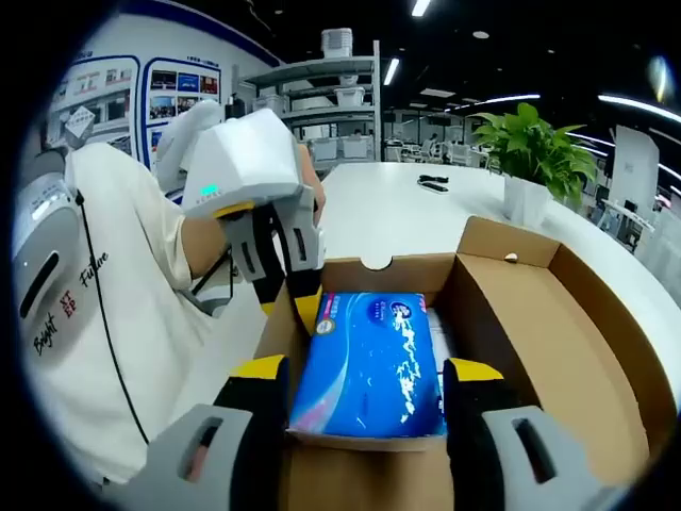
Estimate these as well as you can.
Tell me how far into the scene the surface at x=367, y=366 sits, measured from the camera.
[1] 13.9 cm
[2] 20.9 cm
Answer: [1]
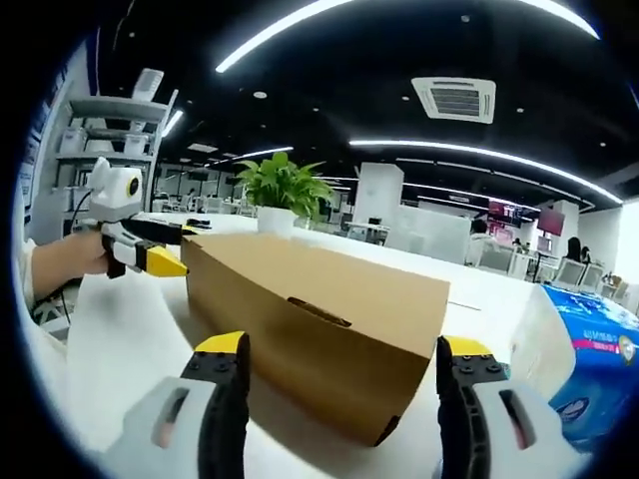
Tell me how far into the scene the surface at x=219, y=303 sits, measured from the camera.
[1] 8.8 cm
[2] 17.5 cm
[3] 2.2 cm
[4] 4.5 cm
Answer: [2]
